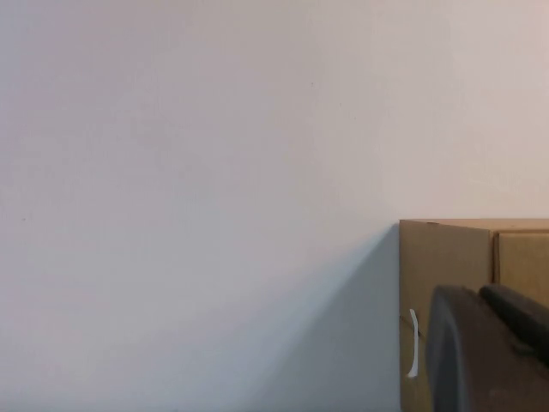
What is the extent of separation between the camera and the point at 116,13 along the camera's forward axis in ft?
1.494

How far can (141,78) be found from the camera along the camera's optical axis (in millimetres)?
456

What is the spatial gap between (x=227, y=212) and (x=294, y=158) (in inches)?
3.00

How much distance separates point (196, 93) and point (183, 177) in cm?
7.4

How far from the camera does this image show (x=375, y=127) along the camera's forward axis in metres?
0.460

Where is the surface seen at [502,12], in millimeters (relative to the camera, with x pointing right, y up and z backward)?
(203, 174, -462)

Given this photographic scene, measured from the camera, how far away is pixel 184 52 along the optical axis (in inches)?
17.94

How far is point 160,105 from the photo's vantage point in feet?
1.498

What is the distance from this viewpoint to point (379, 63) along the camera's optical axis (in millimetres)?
459

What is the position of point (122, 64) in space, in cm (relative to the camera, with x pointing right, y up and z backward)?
(-12.9, 12.7, -45.5)

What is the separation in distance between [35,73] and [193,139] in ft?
0.481

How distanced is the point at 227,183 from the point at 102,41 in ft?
0.533

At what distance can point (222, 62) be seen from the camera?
45.6 cm

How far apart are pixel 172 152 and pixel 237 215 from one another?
0.079 metres

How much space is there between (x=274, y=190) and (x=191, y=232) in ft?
0.268

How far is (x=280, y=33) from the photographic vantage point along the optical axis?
457 millimetres

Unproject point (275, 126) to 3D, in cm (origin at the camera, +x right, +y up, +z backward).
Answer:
(0.4, 7.4, -45.9)

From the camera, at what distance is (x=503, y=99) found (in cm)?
46.2
